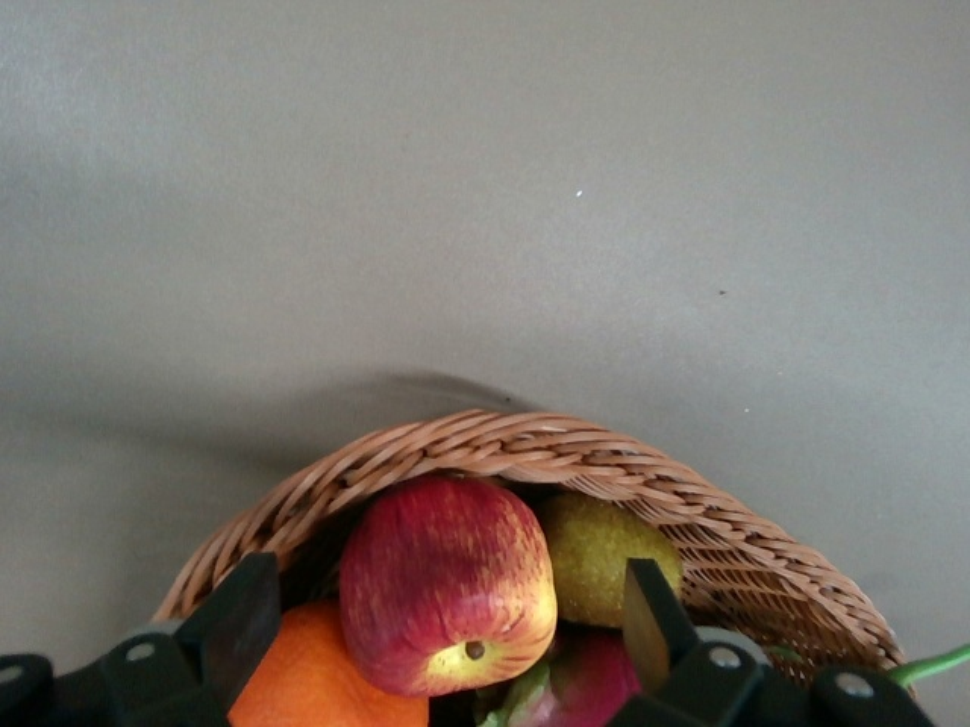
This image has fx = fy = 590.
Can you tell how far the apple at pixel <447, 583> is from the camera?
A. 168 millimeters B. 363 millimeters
A
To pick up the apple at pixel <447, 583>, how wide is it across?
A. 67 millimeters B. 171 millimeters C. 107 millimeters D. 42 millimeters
A
